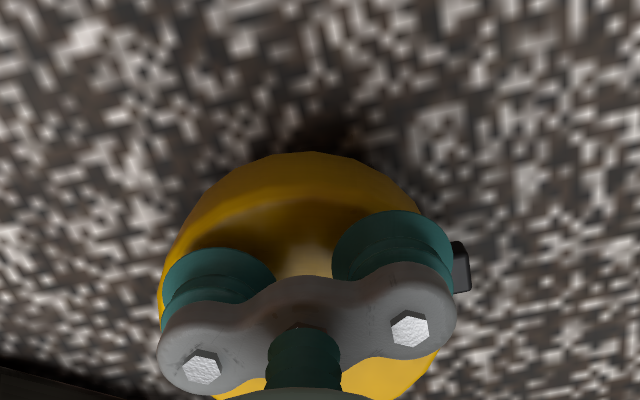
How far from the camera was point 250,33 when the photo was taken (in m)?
0.151

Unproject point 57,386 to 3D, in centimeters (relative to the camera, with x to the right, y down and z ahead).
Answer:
(-11.0, 7.8, 20.2)

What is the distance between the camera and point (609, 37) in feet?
0.501

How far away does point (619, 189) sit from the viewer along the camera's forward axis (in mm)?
176

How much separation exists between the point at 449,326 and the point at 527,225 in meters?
0.091

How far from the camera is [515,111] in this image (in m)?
0.163

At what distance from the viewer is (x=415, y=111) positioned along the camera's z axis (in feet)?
0.532

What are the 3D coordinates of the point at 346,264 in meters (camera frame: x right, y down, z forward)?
(0.007, 0.017, 0.126)

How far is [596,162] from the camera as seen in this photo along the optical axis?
171 millimetres

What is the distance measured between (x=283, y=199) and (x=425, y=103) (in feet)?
0.204

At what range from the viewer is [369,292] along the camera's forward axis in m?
0.106

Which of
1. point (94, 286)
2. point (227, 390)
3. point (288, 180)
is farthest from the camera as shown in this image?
point (94, 286)

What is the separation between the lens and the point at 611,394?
0.220 metres

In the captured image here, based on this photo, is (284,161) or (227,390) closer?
(227,390)

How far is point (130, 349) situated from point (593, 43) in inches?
8.24

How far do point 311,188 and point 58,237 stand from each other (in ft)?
0.354

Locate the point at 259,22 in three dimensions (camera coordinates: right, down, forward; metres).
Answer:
(-0.019, -0.055, 0.149)

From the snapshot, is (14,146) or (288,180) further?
(14,146)

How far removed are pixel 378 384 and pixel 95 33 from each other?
147 mm

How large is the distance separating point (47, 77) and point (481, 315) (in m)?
0.184

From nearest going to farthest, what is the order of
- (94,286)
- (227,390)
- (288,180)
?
(227,390) < (288,180) < (94,286)

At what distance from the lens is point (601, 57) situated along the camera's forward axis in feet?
0.510

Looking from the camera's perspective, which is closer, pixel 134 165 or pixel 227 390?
pixel 227 390
